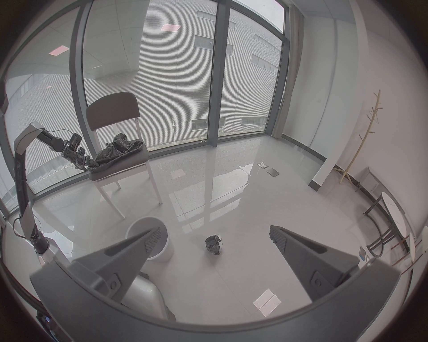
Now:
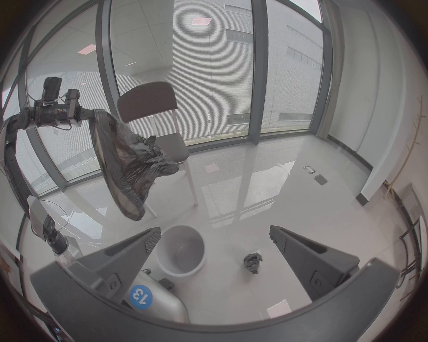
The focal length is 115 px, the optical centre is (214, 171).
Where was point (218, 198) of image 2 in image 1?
[180, 195]
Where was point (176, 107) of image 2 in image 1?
[139, 115]
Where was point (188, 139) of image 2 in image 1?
[154, 145]
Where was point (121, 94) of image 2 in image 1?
[88, 100]
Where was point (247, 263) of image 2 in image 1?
[207, 245]
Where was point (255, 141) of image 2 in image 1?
[214, 144]
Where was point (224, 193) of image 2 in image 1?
[186, 191]
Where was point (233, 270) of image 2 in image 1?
[199, 256]
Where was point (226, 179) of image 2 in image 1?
[188, 178]
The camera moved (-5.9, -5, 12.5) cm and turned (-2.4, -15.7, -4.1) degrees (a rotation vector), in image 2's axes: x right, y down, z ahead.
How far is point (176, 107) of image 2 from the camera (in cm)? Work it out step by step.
Match in image 1: (139, 115)
Lens distortion: too large to triangulate
Estimated depth ≈ 69.3 cm
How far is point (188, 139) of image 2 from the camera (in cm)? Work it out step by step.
Match in image 1: (154, 145)
Lens distortion: too large to triangulate
Estimated depth ≈ 133.5 cm
